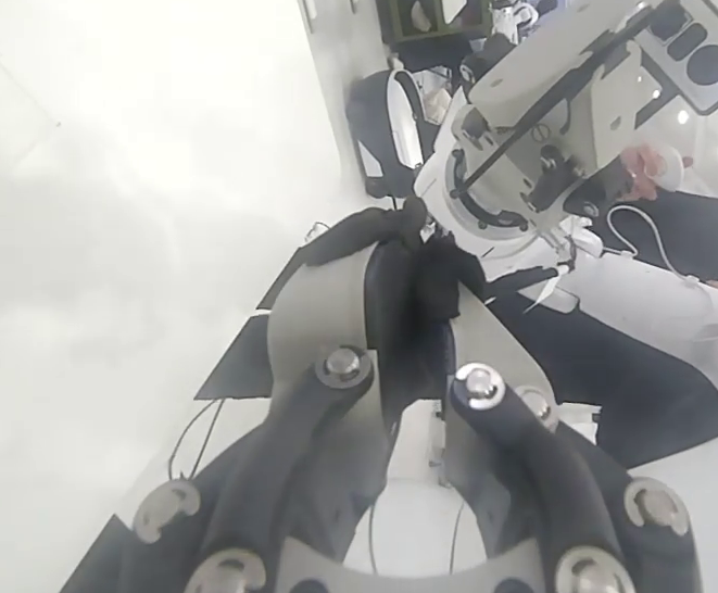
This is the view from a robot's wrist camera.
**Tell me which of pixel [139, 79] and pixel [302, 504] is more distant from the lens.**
It's pixel [139, 79].

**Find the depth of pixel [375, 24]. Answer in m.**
2.972 metres, roughly.

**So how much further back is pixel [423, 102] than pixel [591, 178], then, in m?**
It's 2.625 metres deeper.

